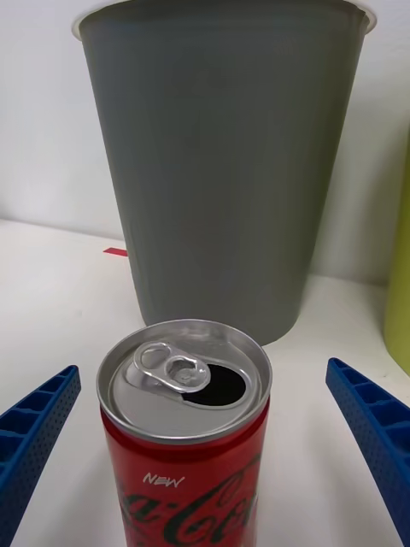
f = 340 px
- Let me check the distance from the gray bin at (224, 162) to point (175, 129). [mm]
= 33
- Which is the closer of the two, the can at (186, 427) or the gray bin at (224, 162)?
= can
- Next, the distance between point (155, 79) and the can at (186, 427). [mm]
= 171
